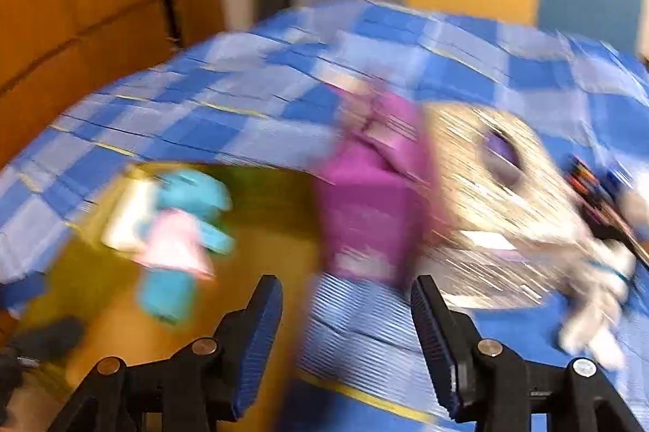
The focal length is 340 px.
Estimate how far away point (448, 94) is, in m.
0.558
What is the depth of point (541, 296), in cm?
21.5
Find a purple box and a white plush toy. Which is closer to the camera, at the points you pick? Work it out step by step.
Purple box: pixel (372, 182), depth ≈ 20.5 cm
White plush toy: pixel (599, 280), depth ≈ 22.7 cm
Compare the depths: 20.5 < 22.7
Closer to the camera: purple box
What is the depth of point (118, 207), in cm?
33.8
